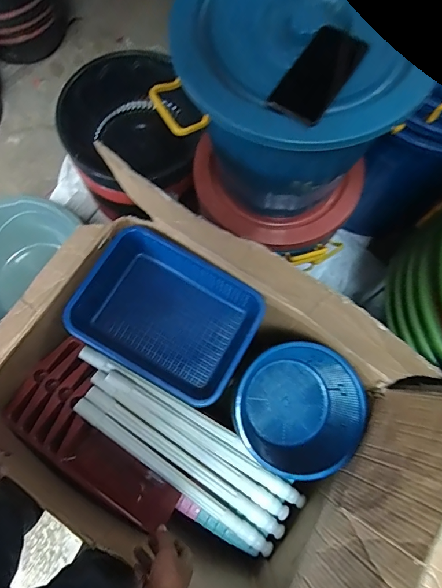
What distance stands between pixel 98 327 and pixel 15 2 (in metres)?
1.120

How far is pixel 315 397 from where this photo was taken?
0.887 metres

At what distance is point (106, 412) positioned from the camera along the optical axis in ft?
2.662

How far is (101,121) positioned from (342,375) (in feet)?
2.927

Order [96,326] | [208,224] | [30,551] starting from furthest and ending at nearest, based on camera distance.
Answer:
[30,551], [96,326], [208,224]

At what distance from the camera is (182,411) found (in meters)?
0.847

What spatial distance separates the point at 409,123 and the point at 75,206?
0.966 m

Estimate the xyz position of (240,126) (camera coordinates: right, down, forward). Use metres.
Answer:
(0.027, -0.233, 0.541)

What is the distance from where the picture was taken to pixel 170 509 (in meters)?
0.834

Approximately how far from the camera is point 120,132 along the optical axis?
1148mm

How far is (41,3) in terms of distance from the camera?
4.176 ft

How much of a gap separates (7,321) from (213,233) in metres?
0.557

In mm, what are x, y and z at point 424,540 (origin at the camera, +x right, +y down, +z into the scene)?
(252, 306, 481)

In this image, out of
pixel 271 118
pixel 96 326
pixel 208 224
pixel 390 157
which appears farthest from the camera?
pixel 390 157

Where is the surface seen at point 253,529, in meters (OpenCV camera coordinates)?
(0.070, 0.505, 0.828)

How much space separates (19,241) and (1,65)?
30.17 inches

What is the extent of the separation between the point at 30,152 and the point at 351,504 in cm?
145.8

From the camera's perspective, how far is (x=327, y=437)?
0.817 m

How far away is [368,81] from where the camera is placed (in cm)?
51.8

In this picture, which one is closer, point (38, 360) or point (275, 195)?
point (275, 195)

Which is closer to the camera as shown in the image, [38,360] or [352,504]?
[352,504]

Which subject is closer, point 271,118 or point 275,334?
point 271,118

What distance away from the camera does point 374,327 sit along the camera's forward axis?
0.553 meters
